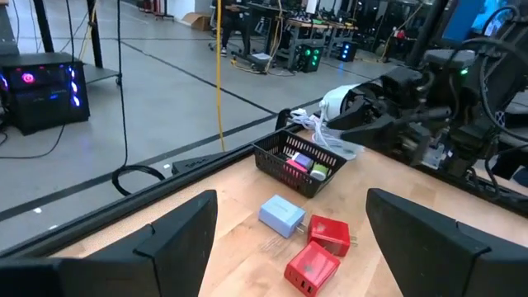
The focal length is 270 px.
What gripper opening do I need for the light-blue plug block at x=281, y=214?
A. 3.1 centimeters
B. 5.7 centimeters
B. 5.7 centimeters

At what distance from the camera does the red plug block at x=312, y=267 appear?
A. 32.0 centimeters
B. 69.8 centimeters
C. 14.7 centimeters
A. 32.0 centimeters

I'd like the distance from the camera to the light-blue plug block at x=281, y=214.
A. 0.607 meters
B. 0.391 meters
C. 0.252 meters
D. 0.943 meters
B. 0.391 meters

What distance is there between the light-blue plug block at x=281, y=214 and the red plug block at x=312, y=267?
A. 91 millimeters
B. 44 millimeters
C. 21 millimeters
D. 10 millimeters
A. 91 millimeters

